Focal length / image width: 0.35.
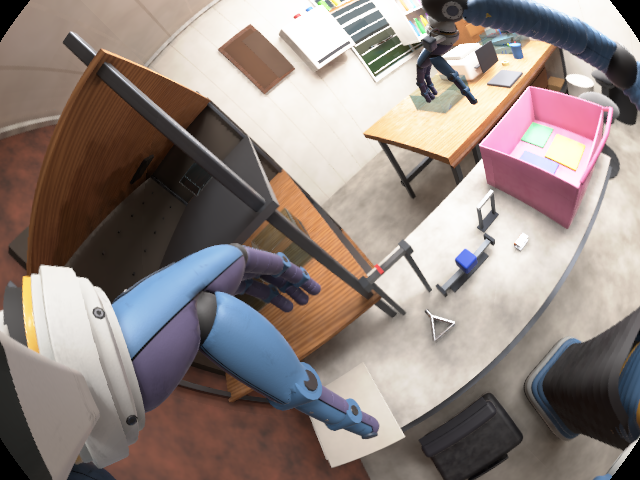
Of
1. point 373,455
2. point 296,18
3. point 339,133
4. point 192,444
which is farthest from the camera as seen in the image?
point 339,133

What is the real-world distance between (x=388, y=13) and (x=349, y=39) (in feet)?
2.448

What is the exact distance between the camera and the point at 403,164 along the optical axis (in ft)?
8.337

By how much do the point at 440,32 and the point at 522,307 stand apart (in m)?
0.775

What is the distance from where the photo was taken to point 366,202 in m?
2.593

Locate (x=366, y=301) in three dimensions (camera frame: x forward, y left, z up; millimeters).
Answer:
(687, -147, -194)

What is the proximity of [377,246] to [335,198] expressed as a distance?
1.172 metres

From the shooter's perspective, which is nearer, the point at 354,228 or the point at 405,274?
the point at 405,274

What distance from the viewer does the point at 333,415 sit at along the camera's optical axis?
0.092m

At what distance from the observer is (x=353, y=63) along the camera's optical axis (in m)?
2.238

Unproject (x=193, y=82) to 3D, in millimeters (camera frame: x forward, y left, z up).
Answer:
(1806, 1398, 1741)

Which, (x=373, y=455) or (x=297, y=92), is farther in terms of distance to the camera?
(x=297, y=92)

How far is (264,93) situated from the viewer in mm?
2123

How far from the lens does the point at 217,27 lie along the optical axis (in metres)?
1.530

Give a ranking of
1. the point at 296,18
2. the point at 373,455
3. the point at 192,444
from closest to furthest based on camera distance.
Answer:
the point at 192,444, the point at 373,455, the point at 296,18

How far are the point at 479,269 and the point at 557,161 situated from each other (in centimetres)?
67.0

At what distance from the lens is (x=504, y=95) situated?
0.891 m

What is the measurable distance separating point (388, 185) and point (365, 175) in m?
0.503

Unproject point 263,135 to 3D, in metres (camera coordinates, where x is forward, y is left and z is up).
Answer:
(2.425, 0.666, 1.232)

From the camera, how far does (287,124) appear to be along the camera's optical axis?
2447mm

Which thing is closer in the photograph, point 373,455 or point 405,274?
point 405,274

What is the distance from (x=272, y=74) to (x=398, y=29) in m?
1.736

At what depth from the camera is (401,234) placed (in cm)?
201.6
